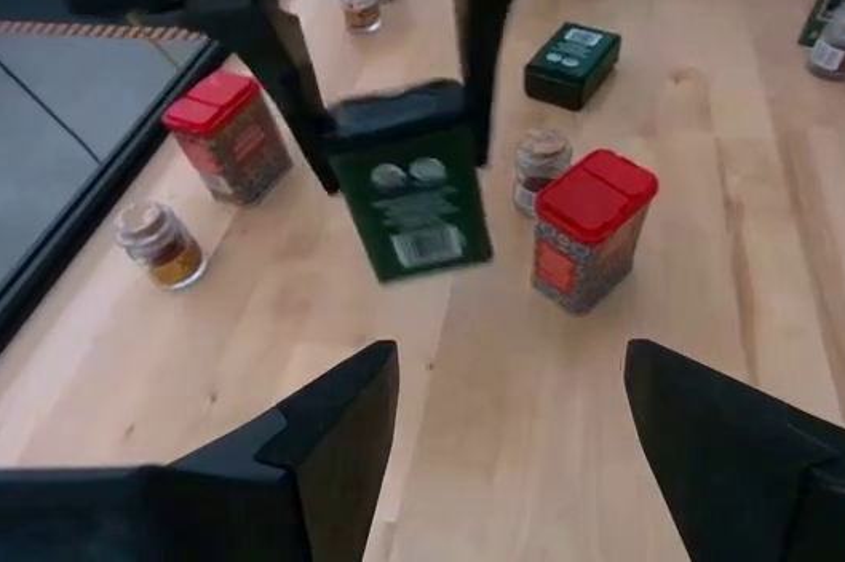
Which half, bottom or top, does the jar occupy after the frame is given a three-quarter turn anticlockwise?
top
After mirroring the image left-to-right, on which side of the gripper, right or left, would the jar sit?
right
